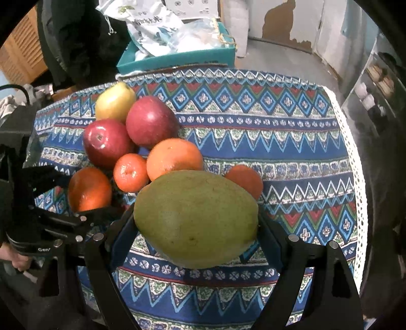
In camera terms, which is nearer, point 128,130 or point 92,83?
point 128,130

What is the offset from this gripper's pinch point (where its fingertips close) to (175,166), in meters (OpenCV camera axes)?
(-0.022, -0.034, 0.022)

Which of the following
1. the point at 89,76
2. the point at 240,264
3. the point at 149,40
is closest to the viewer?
the point at 240,264

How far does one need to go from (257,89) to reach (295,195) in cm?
18.0

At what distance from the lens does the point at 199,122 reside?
9.03 inches

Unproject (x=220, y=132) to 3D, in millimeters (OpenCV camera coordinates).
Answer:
(34, -46, 221)

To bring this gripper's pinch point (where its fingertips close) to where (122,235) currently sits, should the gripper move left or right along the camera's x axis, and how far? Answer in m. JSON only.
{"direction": "left", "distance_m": 0.044}

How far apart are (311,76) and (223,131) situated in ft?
3.950

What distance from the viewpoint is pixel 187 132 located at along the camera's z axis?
8.90 inches

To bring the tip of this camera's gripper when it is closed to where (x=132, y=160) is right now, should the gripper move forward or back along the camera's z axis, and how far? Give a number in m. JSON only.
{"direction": "forward", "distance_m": 0.042}

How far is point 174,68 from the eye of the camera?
0.385 meters

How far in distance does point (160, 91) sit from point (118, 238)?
24.0 centimetres

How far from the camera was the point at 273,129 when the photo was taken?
0.210 meters

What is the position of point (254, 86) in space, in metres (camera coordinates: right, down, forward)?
(0.099, -0.132, 0.232)

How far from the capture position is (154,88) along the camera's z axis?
24.5 centimetres

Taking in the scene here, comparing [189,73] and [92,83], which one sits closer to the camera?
[189,73]

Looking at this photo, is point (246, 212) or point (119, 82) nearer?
point (246, 212)

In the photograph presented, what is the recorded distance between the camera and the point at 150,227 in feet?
0.279

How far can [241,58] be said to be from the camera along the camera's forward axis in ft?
2.968

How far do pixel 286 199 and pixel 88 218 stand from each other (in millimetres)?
225

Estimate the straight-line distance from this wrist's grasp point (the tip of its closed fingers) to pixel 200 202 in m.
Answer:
0.050

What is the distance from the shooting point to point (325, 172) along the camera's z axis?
162 mm

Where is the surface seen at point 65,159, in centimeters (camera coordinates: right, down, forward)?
(-24.5, -0.8, 21.8)

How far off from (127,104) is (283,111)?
24.6 centimetres

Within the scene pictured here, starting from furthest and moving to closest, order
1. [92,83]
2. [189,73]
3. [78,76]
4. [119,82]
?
[92,83] > [78,76] > [189,73] > [119,82]

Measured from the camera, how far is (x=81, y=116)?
0.257m

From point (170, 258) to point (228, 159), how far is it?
0.483 ft
